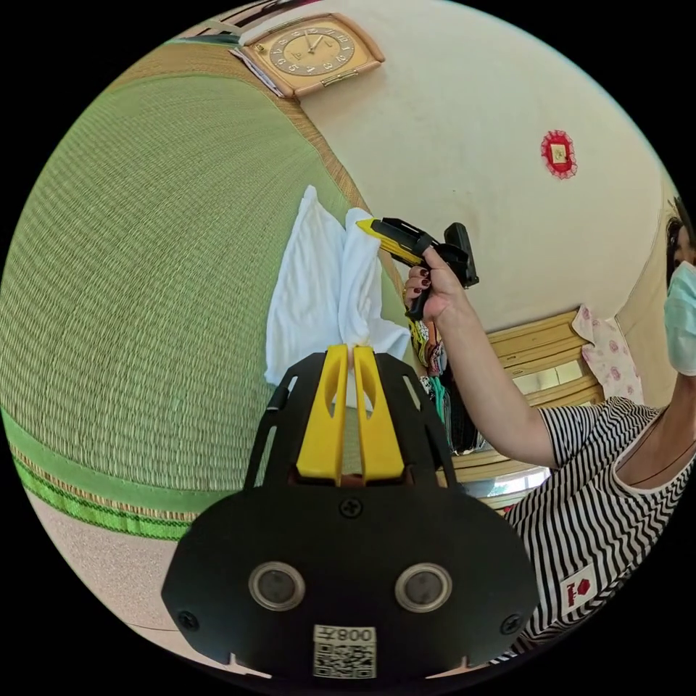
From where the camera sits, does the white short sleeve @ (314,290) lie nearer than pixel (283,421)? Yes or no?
No.
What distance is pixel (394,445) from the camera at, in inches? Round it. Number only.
3
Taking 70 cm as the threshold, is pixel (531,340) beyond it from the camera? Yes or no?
Yes.
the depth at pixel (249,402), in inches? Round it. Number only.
6
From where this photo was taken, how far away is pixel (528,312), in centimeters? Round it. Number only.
138
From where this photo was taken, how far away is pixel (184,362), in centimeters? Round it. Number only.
11
